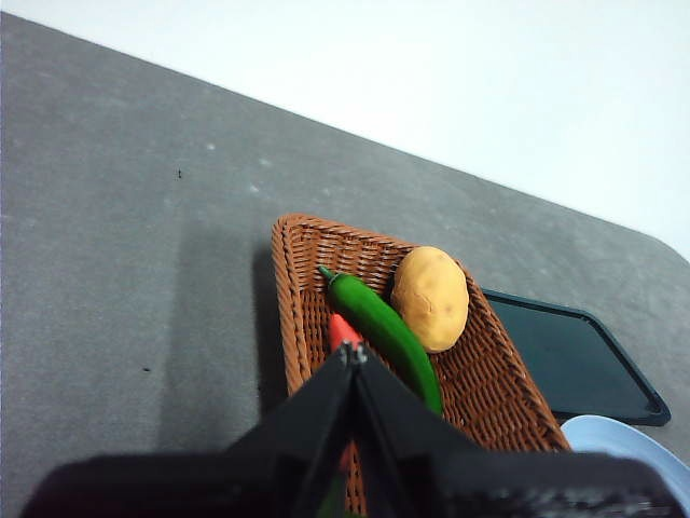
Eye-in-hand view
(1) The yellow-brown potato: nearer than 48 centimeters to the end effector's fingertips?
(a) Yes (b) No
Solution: (a) Yes
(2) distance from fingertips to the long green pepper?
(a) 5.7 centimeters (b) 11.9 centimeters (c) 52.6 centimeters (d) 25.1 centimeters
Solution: (d) 25.1 centimeters
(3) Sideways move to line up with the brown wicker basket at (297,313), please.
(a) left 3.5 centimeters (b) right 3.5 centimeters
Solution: (a) left 3.5 centimeters
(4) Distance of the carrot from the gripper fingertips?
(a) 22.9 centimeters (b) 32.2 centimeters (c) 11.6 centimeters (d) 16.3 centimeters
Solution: (a) 22.9 centimeters
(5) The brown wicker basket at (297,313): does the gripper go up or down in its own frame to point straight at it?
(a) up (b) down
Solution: (b) down
